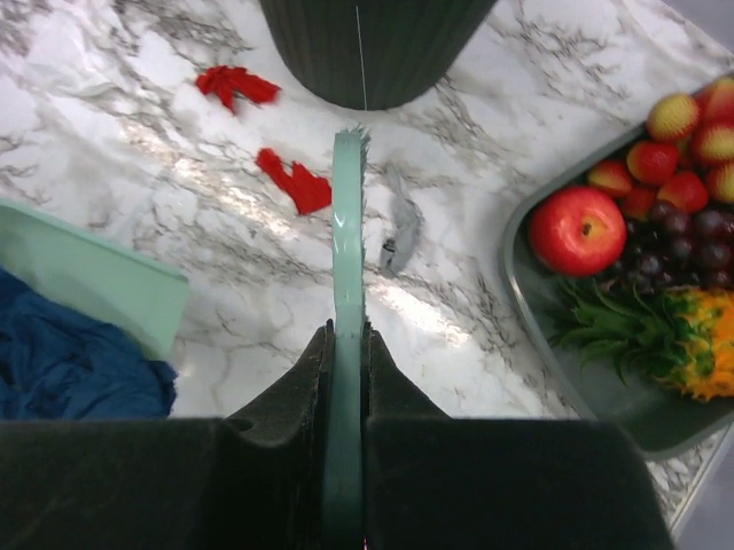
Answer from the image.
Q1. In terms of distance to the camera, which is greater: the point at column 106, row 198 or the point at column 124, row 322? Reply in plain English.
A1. The point at column 106, row 198, it's more distant.

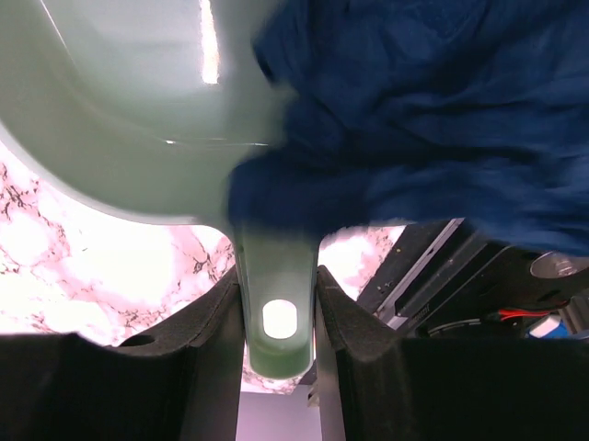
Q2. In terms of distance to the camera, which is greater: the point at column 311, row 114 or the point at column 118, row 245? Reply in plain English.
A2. The point at column 118, row 245, it's more distant.

